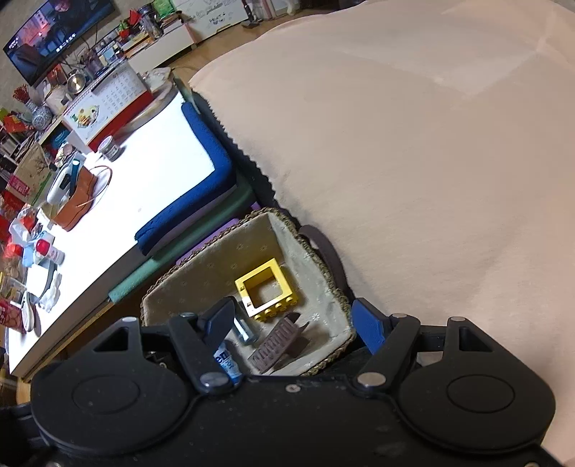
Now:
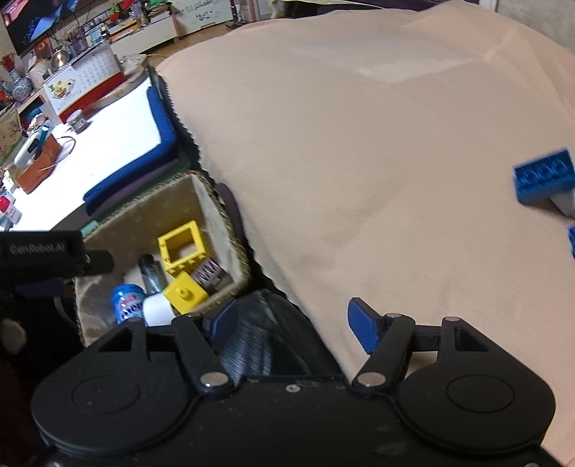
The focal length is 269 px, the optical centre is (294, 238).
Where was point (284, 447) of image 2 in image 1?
on the gripper
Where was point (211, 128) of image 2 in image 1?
[282, 156]
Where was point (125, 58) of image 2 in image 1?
[148, 73]
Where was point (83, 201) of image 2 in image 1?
[135, 241]
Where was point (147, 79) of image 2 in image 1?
[178, 94]
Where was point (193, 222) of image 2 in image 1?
[273, 260]
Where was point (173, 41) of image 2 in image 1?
[191, 49]
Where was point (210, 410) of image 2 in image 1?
on the gripper
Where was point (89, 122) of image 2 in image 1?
[122, 148]
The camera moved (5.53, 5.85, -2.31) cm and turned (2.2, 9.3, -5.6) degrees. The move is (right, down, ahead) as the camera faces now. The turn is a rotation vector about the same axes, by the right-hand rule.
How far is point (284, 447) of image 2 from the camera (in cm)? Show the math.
Match in image 1: it moves with the camera, so can't triangulate
Depth: about 3.7 cm
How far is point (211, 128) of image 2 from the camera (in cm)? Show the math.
Match in image 1: (282, 156)
Lens distortion: too large to triangulate
Depth: about 31.7 cm
